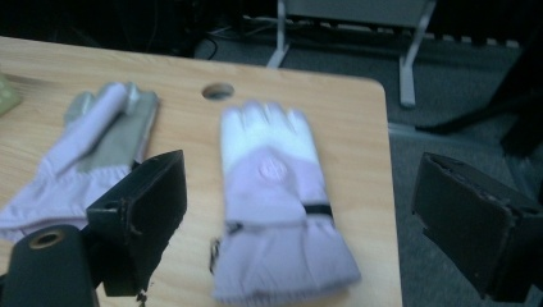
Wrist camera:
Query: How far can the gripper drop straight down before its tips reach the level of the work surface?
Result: 160 mm
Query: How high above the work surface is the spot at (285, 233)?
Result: 37 mm
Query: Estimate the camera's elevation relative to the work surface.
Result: 246 mm
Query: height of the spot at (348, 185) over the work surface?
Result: 0 mm
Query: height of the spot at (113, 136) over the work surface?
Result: 24 mm
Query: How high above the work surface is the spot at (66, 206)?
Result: 32 mm
